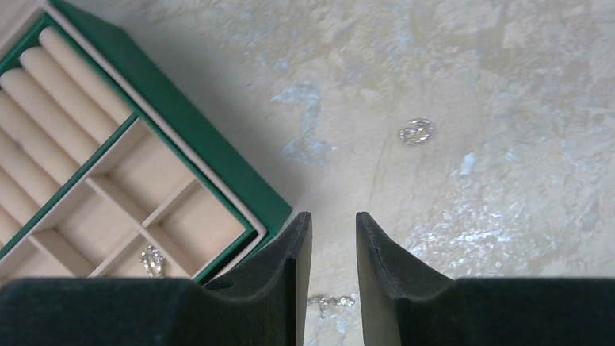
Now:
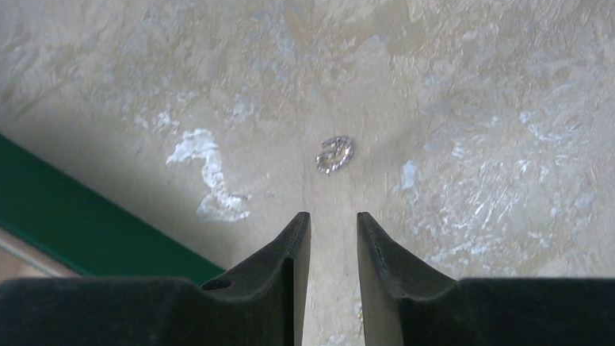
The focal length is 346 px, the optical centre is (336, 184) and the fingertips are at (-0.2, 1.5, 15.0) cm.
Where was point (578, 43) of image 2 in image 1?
[614, 99]
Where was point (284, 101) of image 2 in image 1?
[388, 78]
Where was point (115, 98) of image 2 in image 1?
[245, 34]
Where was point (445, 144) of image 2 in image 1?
[502, 147]
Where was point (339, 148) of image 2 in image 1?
[421, 128]
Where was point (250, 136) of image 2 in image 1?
[351, 99]
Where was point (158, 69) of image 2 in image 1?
[291, 22]
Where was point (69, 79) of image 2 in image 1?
[210, 7]
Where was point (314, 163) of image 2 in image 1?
[396, 134]
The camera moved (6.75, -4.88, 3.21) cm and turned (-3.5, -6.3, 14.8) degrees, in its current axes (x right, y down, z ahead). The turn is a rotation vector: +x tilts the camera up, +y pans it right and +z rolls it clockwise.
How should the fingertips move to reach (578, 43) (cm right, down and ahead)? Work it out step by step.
In image 1: (614, 99)
Lens distortion: small
With the camera's turn undone = (614, 99) rotated by (3.5, 6.3, -14.8) degrees = (652, -16)
Parallax in x = 652 - 578 = 74 px
Pixels from centre = 652 - 336 = 316 px
Depth = (focal length × move right - pixels from centre × move ahead) / parallax = (346 × 6.75 - 316 × 3.21) / 74 = (2335.5 - 1014.36) / 74 = 1321.14 / 74 = 17.9 cm
Right of the camera ≈ 12.7 cm
Down from the camera ≈ -7.5 cm
Offset = (right, down, depth) - fingertips = (12.7, -7.5, 17.9) - (-0.2, 1.5, 15.0) = (12.9, -9.0, 2.9) cm
Between the fingers? no
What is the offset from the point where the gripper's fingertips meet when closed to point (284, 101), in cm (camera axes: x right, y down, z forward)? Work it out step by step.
In image 1: (388, 78)
Lens distortion: small
With the camera's turn undone = (388, 78) rotated by (3.5, 6.3, -14.8) degrees = (396, 37)
Parallax in x = 396 - 284 = 112 px
Pixels from centre = 396 - 336 = 60 px
Depth = (focal length × move right - pixels from centre × move ahead) / parallax = (346 × 6.75 - 60 × 3.21) / 112 = (2335.5 - 192.6) / 112 = 2142.9 / 112 = 19.1 cm
Right of the camera = (x - centre x) × depth / focal length = (284 - 336) × 19.1 / 346 = -2.9 cm
Down from the camera = (y - centre y) × depth / focal length = (101 - 184) × 19.1 / 346 = -4.6 cm
Offset = (right, down, depth) - fingertips = (-2.9, -4.6, 19.1) - (-0.2, 1.5, 15.0) = (-2.7, -6.1, 4.1) cm
Between the fingers? no
